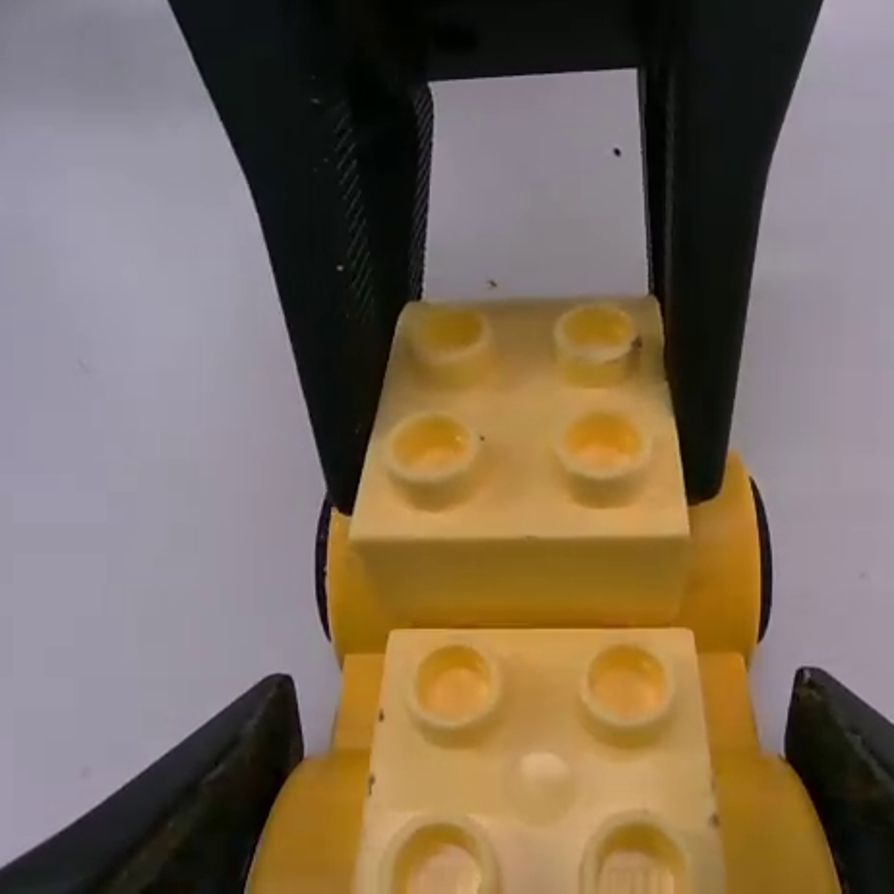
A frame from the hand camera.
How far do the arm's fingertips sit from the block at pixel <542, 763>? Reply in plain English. The gap is 2.6 cm.
